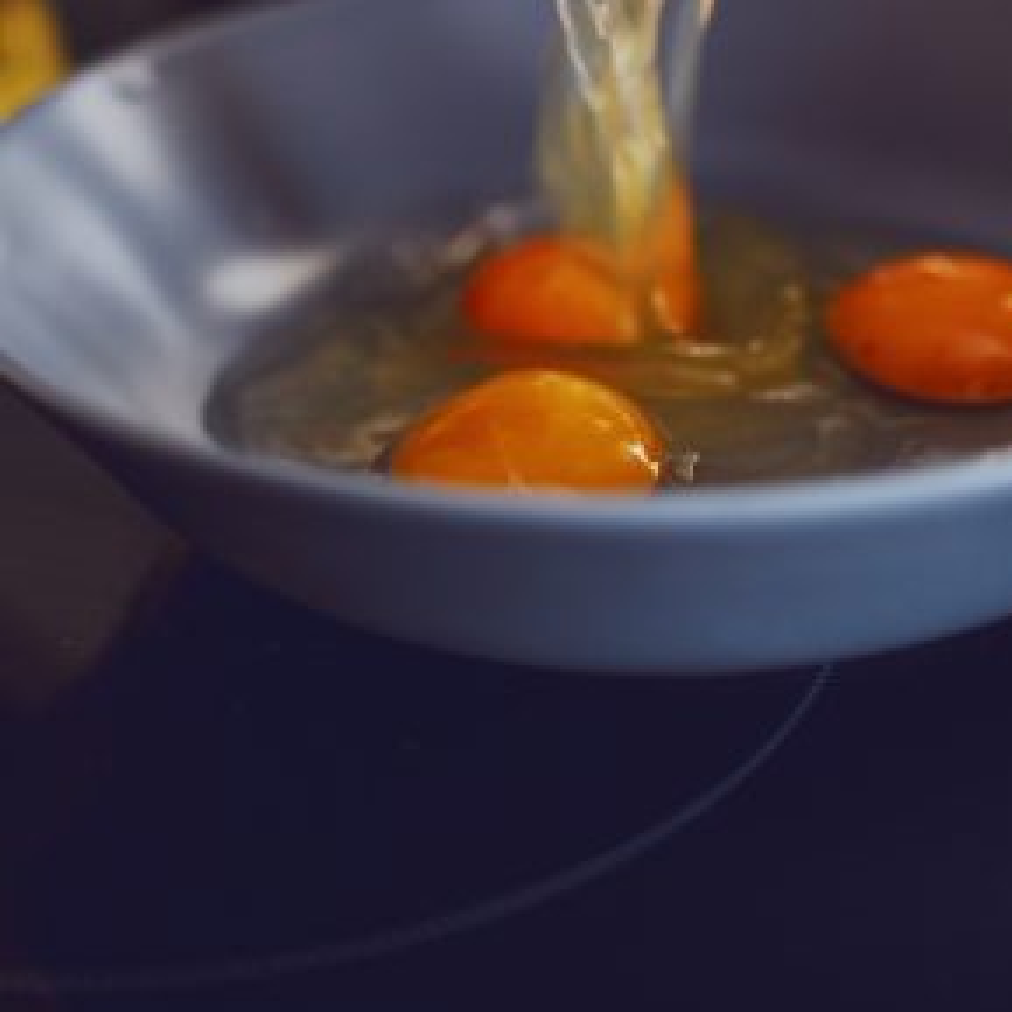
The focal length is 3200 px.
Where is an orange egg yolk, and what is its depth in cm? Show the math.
Pixel: (534, 439)
Edge pixels: (400, 439), (660, 439)
Span in the image = 660 - 400 = 260 px
True span ≈ 3.9 cm
Distance = focal length * true span / span in the image = 3200 * 3.9 / 260 = 48.0 cm
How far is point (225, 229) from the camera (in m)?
0.587
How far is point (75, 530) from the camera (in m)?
0.495
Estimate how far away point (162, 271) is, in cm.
56.7
